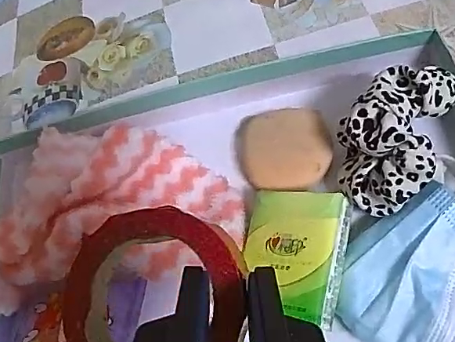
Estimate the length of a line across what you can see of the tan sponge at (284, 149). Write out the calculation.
Physical size: about 5.1 cm
Edges: (239, 149), (332, 149)
Size in the image = 332 - 239 = 93 px
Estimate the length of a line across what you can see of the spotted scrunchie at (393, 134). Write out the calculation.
Physical size: about 7.4 cm
Edges: (367, 215), (416, 68)
Size in the image = sqrt((416 - 367)^2 + (215 - 68)^2) = 155 px
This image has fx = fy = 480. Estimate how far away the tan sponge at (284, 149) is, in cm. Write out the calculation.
Depth = focal length * physical size / size in the image = 480 * 5.1 / 93 = 26.3 cm
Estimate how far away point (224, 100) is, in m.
0.29
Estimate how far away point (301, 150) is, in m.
0.25
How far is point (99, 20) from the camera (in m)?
0.36
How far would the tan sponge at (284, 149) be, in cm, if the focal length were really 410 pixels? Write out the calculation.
Depth = focal length * physical size / size in the image = 410 * 5.1 / 93 = 22.5 cm
